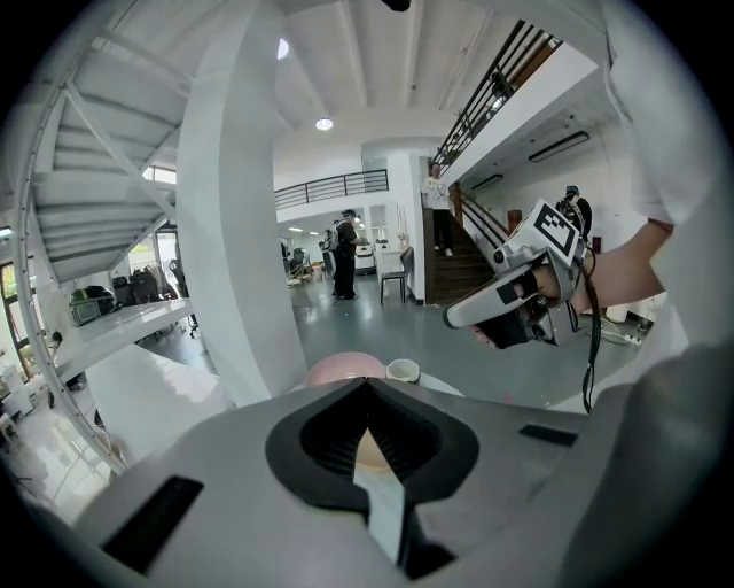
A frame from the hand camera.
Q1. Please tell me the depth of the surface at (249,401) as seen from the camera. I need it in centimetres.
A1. The depth is 47.9 centimetres.

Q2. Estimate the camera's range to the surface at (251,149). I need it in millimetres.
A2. 379 millimetres.

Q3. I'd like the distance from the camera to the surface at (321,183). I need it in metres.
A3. It's roughly 5.236 metres from the lens.

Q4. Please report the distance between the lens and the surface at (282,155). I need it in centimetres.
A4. It's about 477.1 centimetres away.

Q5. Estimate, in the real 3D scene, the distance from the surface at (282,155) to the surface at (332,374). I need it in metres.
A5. Around 7.173 metres, point to point.

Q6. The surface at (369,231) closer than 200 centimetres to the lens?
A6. No

